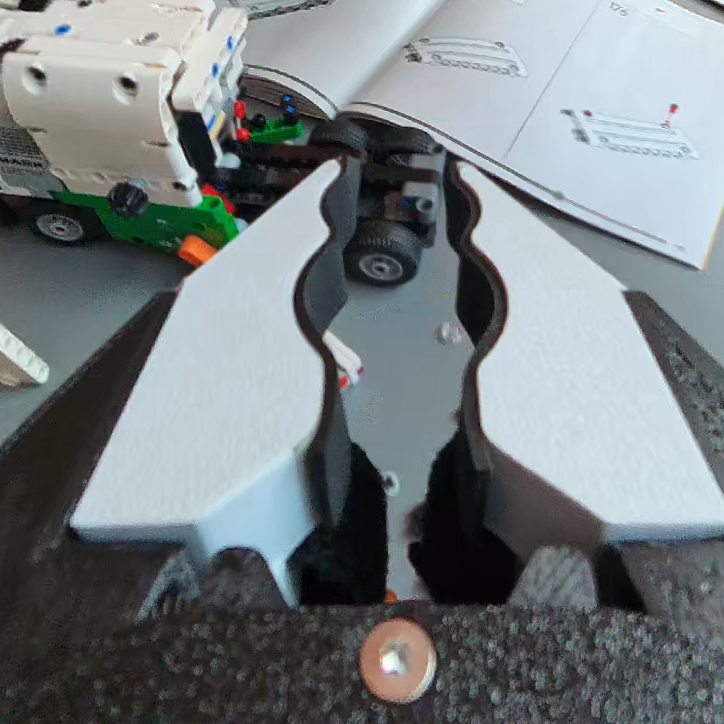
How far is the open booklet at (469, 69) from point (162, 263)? 17.5 cm
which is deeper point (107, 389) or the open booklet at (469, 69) the open booklet at (469, 69)
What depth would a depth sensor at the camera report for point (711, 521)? 6.6 cm
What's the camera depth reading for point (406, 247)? 23.7 cm
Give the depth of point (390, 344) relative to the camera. 25.0 cm
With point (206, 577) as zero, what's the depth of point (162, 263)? 20.7 cm
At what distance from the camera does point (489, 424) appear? 7.6 cm
